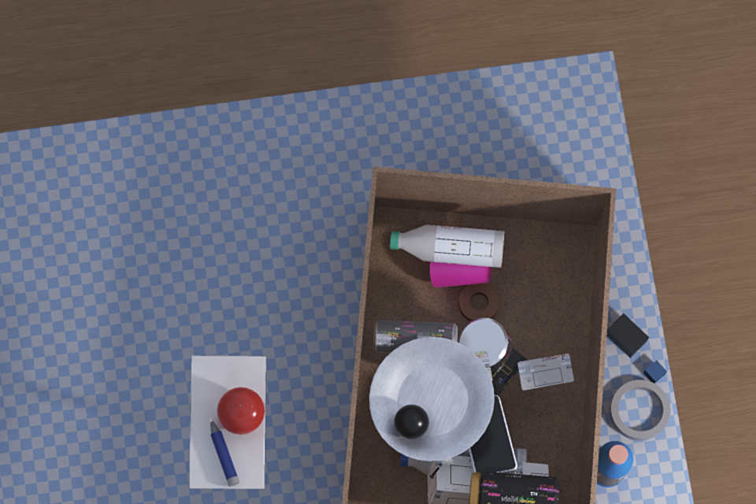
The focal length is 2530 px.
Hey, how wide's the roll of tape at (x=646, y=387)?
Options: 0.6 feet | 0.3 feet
0.3 feet

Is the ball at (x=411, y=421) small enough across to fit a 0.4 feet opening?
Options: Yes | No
Yes

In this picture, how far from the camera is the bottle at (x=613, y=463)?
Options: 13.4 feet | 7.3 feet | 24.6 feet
13.4 feet

